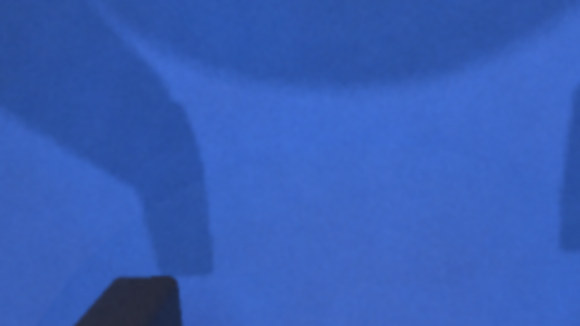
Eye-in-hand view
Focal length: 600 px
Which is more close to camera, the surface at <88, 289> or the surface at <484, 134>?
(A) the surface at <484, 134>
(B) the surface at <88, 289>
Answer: A
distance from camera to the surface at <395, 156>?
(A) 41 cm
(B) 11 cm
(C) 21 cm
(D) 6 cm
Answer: B
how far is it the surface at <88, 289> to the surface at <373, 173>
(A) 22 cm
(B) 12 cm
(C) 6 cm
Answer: C
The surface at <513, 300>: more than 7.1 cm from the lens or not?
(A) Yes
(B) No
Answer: A
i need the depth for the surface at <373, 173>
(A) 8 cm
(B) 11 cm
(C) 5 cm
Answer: B
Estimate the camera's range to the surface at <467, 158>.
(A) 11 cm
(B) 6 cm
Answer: A
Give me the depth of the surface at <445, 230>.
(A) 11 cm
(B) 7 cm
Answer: A
